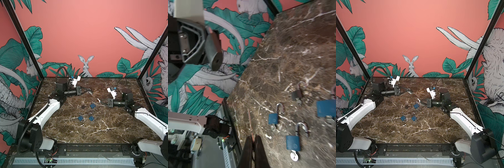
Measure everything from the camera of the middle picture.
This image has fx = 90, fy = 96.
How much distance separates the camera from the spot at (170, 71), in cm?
Looks like 23.9 cm.
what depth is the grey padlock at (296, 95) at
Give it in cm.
It's roughly 30.8 cm from the lens.
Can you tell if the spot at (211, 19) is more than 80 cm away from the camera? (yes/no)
no
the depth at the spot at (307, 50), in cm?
Close to 36.4 cm.
